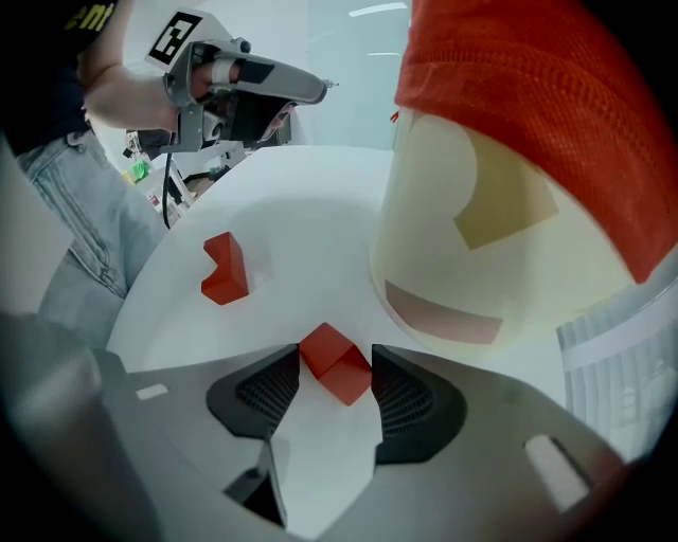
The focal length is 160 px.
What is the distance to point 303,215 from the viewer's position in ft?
0.64

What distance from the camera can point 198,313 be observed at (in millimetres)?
118

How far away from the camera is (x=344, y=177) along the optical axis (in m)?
0.26

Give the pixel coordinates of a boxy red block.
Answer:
(337, 364)

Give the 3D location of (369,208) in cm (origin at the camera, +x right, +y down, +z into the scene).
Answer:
(3.9, -8.2, 21.0)

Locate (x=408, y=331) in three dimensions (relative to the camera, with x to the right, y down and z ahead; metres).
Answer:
(0.053, 0.051, 0.116)

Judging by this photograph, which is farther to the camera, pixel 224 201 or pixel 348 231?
pixel 224 201

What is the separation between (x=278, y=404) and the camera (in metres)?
0.07

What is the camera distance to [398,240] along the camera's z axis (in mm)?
89

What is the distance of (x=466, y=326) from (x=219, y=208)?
1.047 feet

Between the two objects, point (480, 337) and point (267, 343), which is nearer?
point (480, 337)

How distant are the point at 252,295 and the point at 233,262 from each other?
0.03 metres

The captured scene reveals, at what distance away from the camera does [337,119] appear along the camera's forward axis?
1.19 metres

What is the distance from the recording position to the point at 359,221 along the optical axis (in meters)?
0.19

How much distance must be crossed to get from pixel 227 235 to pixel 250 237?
1.56 inches

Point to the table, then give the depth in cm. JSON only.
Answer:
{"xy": [297, 211], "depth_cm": 20.1}

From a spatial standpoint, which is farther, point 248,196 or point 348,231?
point 248,196

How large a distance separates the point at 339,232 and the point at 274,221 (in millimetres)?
83

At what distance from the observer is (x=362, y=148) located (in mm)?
374
